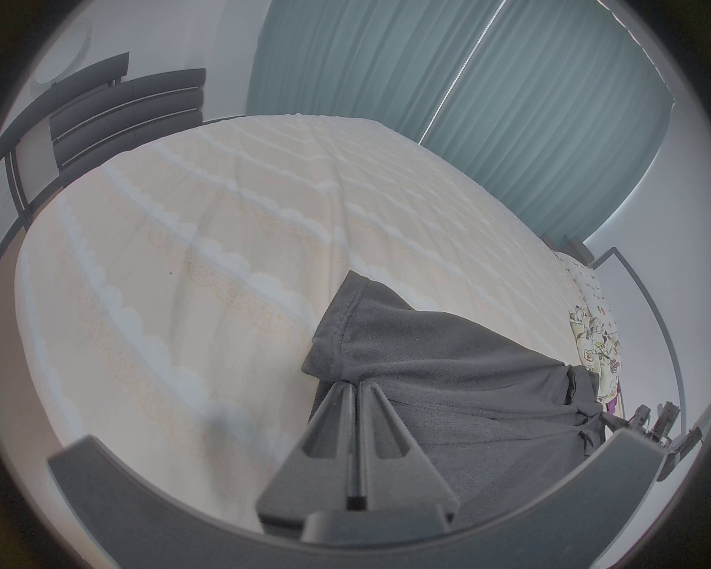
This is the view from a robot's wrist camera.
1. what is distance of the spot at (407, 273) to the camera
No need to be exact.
7 inches
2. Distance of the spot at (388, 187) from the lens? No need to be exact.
12 inches
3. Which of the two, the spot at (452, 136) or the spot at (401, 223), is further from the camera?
the spot at (452, 136)
